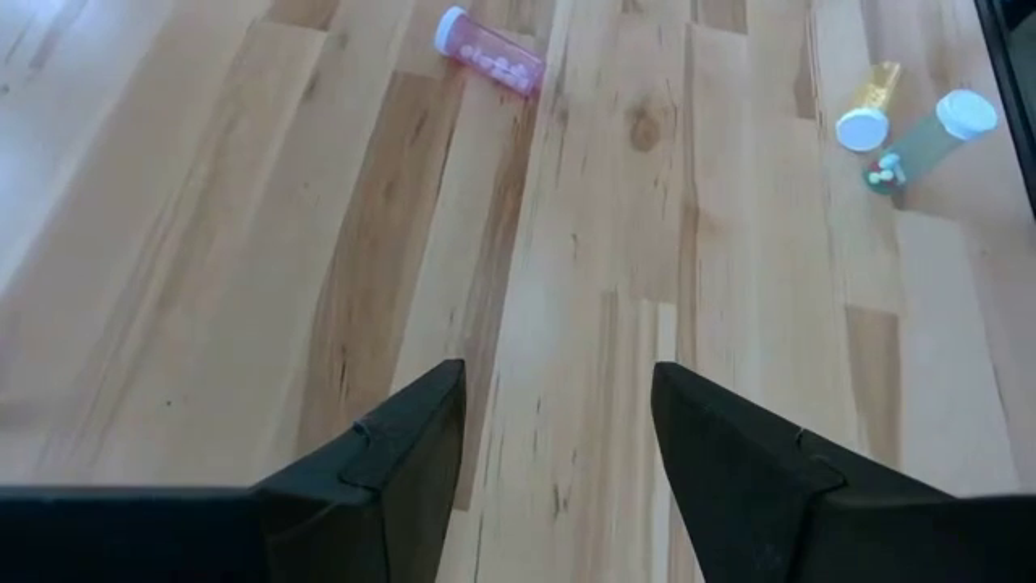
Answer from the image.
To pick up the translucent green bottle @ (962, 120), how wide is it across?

Maybe 0.9 in.

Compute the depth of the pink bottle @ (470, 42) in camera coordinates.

Roughly 12.0 in.

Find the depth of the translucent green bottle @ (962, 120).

Looks like 10.4 in.

